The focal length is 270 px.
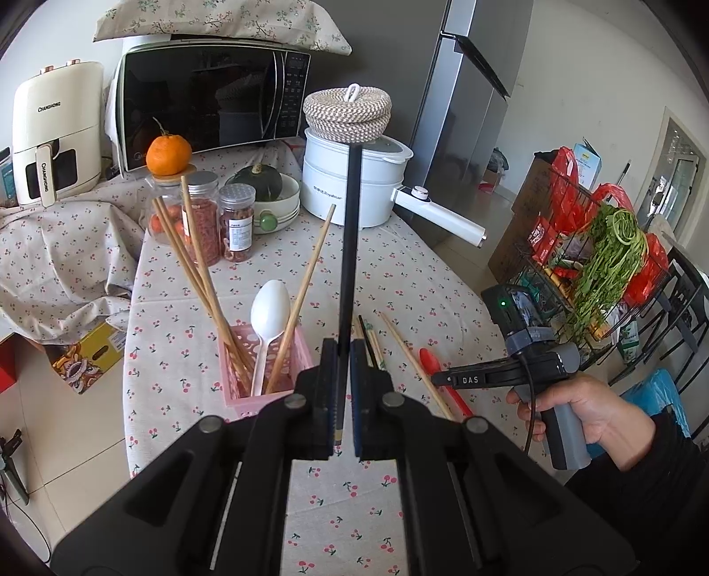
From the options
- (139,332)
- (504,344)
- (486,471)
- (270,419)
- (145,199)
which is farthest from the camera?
(145,199)

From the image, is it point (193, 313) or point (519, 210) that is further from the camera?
point (519, 210)

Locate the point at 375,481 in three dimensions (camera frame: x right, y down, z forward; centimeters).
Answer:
(3.4, 20.9, 22.3)

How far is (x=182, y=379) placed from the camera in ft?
0.871

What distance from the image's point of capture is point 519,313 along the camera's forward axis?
0.690 feet

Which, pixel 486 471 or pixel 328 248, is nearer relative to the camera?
pixel 486 471

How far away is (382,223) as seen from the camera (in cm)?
60.0

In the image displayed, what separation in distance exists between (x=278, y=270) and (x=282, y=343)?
8.75 inches

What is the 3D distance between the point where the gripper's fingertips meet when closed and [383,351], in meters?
0.245

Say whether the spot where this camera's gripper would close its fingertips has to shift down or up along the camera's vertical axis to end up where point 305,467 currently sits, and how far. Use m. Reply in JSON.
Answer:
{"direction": "down", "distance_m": 0.155}

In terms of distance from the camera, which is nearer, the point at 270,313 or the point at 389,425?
the point at 389,425

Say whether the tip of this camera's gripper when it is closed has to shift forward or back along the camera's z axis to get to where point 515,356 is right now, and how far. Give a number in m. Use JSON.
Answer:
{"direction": "forward", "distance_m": 0.074}

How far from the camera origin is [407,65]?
0.535 meters

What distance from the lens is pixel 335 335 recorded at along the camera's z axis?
366mm

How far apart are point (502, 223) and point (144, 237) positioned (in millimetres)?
2147

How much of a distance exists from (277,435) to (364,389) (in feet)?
0.109

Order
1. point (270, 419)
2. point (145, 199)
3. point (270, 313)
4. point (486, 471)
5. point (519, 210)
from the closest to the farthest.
point (486, 471)
point (270, 419)
point (270, 313)
point (145, 199)
point (519, 210)

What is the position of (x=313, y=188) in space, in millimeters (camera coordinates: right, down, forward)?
(-58, -183, 530)

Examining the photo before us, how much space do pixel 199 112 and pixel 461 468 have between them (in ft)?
2.060

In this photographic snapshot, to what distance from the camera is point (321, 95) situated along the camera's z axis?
1.458 ft

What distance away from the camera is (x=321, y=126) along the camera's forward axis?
432 mm

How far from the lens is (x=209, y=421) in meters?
0.065

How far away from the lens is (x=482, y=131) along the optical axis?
2.751 feet

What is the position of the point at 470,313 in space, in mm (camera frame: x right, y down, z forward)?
(228, 62, 448)

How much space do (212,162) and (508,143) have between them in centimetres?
277.8

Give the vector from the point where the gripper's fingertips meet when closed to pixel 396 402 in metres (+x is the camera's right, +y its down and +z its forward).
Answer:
(0.017, 0.003, -0.055)

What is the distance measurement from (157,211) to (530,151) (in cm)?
299.0
